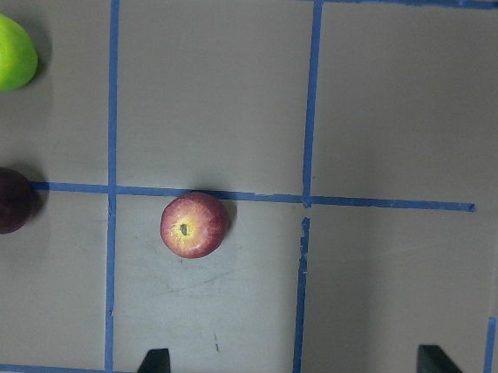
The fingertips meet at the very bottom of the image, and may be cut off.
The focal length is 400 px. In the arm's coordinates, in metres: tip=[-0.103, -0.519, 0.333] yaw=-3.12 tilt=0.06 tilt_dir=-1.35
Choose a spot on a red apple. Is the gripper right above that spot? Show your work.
Red apple: pixel (6, 195)
Going straight down, the gripper lands at: (275, 241)
Error right in the image: about -0.298 m
Error up in the image: about 0.062 m
Image right, in the arm's axes = (cos(yaw), sin(yaw)) = (cos(-3.12), sin(-3.12)) = (-1.000, -0.022)
Image up, in the arm's axes = (-sin(yaw), cos(yaw)) = (0.022, -1.000)
Move = error right * image right + error up * image up = -0.298 * (-1.000, -0.022) + 0.062 * (0.022, -1.000) = (0.299, -0.055) m
New position = tip + move = (-0.103, -0.519) + (0.299, -0.055) = (0.196, -0.574) m
Distance to move = sqrt(0.299^2 + (-0.055)^2) = 0.304 m
Lined up (within 0.02 m)? 0.304 >= 0.02, so no
